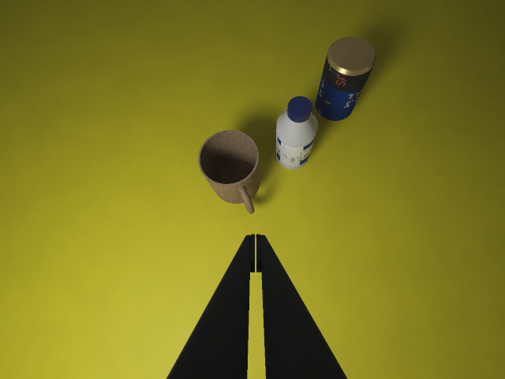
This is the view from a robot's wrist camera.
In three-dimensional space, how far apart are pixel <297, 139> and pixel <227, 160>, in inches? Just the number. 6
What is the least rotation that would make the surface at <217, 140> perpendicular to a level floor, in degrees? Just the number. 1
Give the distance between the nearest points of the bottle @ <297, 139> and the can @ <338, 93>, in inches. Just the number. 2
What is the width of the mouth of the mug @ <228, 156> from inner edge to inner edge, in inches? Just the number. 3
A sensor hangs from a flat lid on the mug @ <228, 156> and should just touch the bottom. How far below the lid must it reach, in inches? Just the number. 4
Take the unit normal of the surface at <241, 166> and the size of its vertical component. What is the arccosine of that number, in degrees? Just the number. 0
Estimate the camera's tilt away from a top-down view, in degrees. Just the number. 18
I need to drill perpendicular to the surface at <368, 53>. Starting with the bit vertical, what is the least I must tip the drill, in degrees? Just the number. 0
